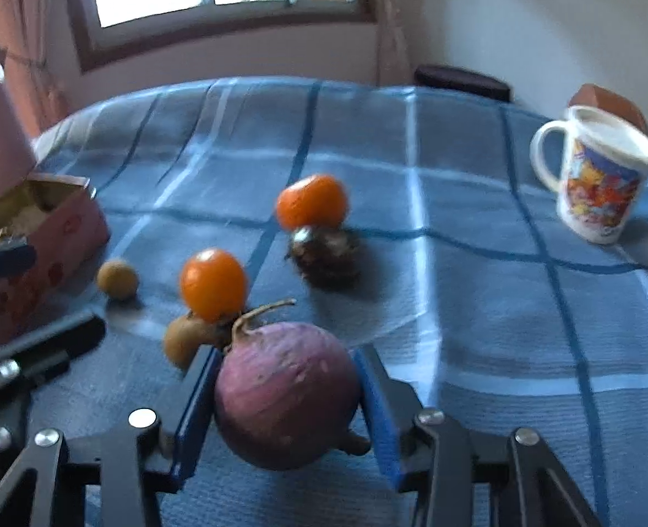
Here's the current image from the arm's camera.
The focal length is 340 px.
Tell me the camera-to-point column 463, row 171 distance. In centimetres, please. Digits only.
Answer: 29
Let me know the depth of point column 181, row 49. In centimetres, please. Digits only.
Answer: 106
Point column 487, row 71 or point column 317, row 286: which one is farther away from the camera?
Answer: point column 487, row 71
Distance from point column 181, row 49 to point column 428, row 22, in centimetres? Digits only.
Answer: 181
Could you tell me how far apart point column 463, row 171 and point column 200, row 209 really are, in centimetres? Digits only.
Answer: 24
